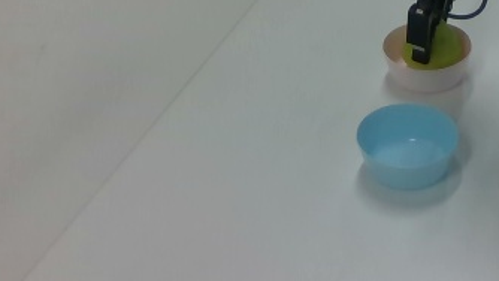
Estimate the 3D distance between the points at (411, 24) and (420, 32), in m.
0.014
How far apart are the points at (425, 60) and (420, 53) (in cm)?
1.8
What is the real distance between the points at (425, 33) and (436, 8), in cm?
4.0
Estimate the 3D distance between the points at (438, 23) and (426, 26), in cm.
3.9
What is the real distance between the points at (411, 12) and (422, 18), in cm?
1.5
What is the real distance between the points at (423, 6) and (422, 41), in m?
0.044
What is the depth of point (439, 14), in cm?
111.5
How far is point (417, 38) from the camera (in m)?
1.118
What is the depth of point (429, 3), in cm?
109.6
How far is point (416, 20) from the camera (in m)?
1.085
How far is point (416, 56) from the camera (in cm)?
115.0
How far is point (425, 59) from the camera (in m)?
1.156
